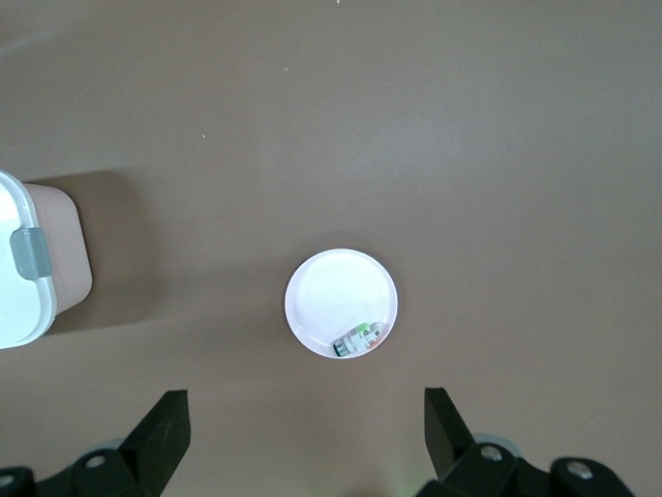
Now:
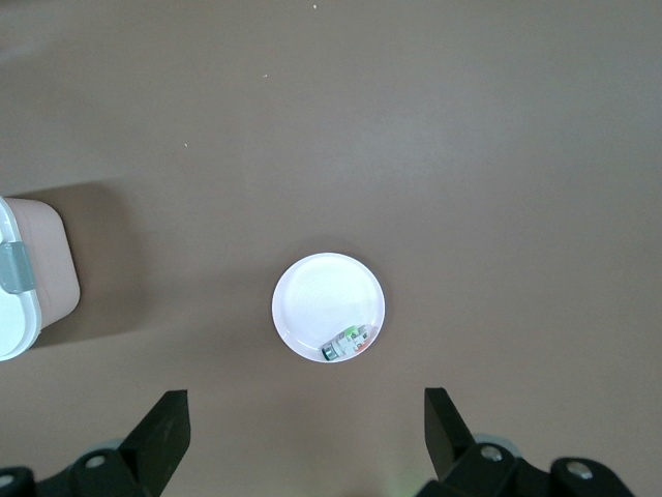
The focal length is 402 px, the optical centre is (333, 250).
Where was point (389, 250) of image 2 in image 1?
[404, 248]
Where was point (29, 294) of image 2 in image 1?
[45, 280]
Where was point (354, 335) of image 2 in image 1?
[366, 332]
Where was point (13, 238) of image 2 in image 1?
[31, 224]
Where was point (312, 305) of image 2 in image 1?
[325, 301]
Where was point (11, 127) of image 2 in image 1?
[29, 113]
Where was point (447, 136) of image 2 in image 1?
[466, 135]
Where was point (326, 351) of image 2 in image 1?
[337, 347]
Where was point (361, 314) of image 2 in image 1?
[373, 311]
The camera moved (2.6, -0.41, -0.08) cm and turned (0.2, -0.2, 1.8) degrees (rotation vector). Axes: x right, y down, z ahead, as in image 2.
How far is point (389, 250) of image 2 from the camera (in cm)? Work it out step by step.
Match in image 1: (404, 248)
Lens distortion: small
Without the rotation = (404, 248) rotated by (-0.2, 0.2, -1.8) degrees = (405, 247)
Shift in x = 405 - 389 = 16 px
Pixels from centre = 405 - 333 = 72 px
Depth = (focal length × move right - pixels from centre × move ahead) / shift = (402 × 2.6 - 72 × (-0.08)) / 16 = (1045.2 - (-5.76)) / 16 = 1050.96 / 16 = 65.7 cm
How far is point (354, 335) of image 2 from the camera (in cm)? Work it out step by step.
Match in image 1: (366, 332)
Lens distortion: small
Without the rotation = (366, 332) rotated by (-0.2, 0.2, -1.8) degrees = (370, 332)
Shift in x = 370 - 354 = 16 px
Pixels from centre = 370 - 333 = 37 px
Depth = (focal length × move right - pixels from centre × move ahead) / shift = (402 × 2.6 - 37 × (-0.08)) / 16 = (1045.2 - (-2.96)) / 16 = 1048.16 / 16 = 65.5 cm
